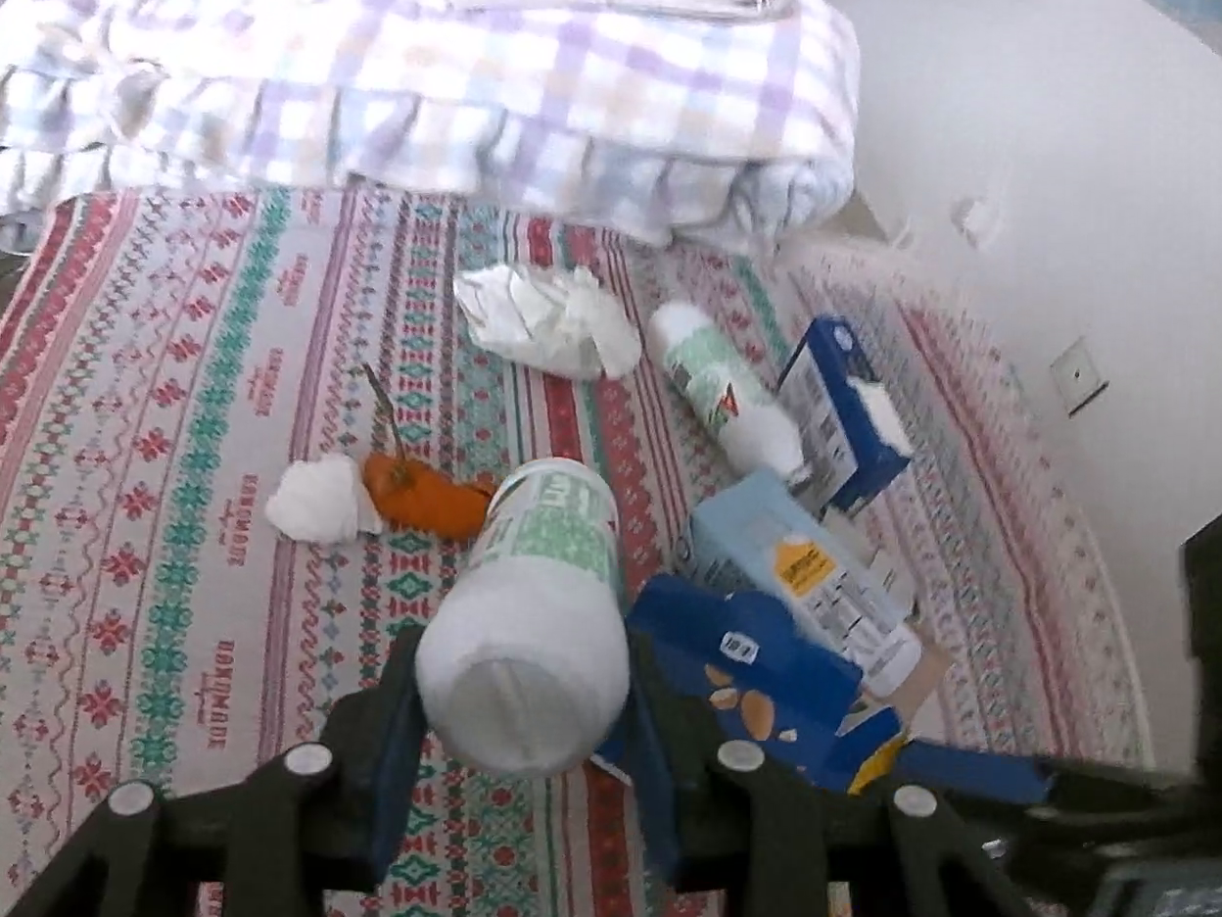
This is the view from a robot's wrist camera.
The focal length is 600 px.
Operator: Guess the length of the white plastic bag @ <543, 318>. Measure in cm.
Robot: 7.1
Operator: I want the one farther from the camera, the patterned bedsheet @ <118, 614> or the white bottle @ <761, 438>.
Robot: white bottle
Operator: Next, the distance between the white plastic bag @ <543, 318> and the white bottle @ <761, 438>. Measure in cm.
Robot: 10.2
